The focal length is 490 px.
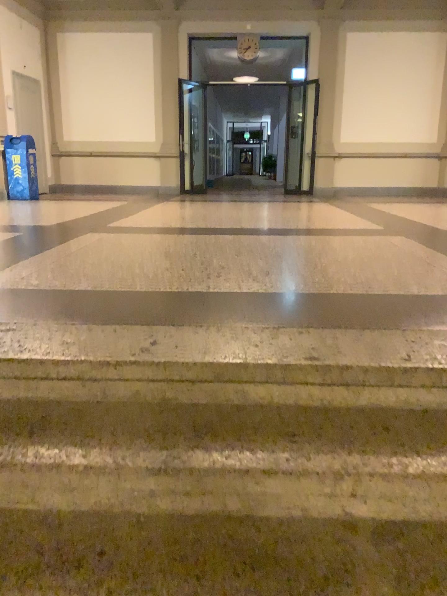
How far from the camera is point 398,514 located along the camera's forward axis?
129 centimetres

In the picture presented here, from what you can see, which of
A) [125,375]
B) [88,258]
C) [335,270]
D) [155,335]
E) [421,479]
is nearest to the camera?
[421,479]

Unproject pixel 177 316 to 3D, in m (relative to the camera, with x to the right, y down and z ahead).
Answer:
(-0.19, 0.10, 2.02)

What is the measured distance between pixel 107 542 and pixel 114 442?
261 mm

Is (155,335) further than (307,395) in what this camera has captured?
Yes

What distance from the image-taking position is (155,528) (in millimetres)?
1273

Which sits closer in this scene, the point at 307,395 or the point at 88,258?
the point at 307,395

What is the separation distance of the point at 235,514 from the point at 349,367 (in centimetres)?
56

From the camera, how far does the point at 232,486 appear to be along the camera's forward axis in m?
1.32

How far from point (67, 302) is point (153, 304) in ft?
1.23

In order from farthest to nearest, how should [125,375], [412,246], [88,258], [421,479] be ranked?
[412,246]
[88,258]
[125,375]
[421,479]

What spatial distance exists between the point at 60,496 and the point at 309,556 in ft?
2.18

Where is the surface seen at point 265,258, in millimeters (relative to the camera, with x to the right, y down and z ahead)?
(270, -208, 3123)

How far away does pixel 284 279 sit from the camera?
2.60 m

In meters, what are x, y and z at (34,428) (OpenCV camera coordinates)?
(-0.57, 0.41, 1.49)

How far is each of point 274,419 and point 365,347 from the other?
436mm

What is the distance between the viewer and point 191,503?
134cm

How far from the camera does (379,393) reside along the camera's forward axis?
1.56 metres

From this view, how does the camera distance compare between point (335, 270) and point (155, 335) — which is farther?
point (335, 270)

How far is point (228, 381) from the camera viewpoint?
5.14ft

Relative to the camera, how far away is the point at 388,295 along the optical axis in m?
2.34

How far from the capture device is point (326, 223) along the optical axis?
4582 mm

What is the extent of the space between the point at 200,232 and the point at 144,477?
2948 millimetres
